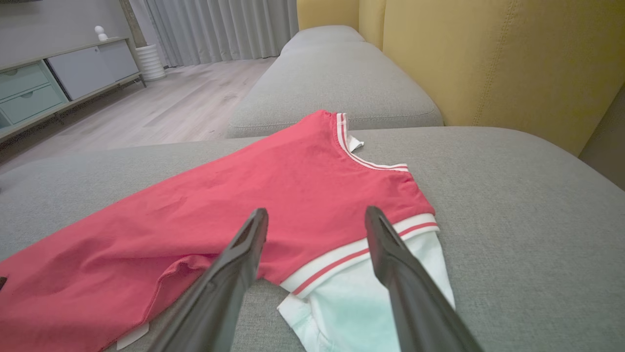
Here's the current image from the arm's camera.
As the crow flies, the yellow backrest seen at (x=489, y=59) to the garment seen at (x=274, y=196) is 0.516 m.
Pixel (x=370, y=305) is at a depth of 0.163 m.
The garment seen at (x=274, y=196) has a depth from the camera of 0.243 m.
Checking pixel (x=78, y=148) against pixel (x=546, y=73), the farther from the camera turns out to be pixel (x=78, y=148).
